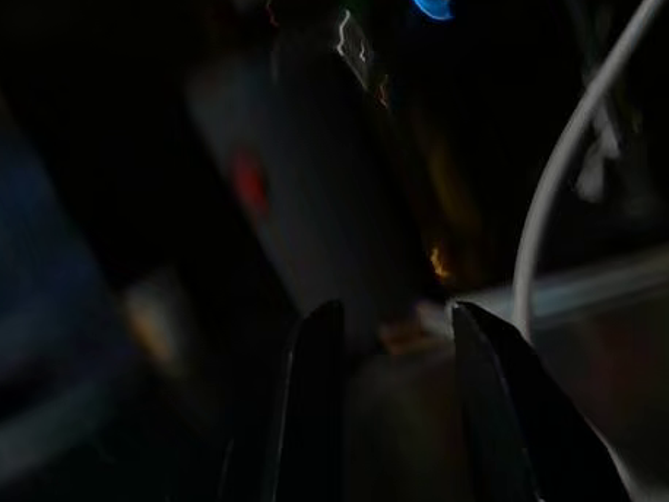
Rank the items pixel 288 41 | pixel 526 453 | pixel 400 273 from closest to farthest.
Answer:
pixel 526 453, pixel 288 41, pixel 400 273

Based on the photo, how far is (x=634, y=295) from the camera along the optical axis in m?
0.405

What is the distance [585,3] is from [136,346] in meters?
0.547

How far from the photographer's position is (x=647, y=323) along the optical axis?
0.410 metres

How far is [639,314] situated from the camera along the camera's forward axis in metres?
0.411

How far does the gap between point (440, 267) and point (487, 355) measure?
41.9 centimetres

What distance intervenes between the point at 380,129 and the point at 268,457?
16.54 inches

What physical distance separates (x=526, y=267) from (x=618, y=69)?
0.129 metres

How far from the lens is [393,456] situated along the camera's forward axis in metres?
0.455

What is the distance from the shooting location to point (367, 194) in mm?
459

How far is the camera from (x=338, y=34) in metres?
0.460

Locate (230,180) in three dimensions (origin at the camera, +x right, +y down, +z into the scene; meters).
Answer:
(-0.082, -0.057, 0.470)

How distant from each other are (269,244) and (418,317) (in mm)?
136

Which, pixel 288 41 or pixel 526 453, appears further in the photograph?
pixel 288 41

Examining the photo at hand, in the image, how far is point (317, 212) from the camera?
450 millimetres

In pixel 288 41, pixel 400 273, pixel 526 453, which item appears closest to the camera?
pixel 526 453

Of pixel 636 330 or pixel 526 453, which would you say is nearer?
pixel 526 453

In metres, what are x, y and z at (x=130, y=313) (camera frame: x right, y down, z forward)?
(-0.218, 0.065, 0.645)

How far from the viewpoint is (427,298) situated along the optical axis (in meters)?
0.496

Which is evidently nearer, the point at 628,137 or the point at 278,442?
the point at 278,442

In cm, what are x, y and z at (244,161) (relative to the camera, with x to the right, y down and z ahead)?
(-6.7, -6.9, 44.8)

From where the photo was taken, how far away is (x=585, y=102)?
1.118 feet

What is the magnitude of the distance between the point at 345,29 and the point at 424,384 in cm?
28.8
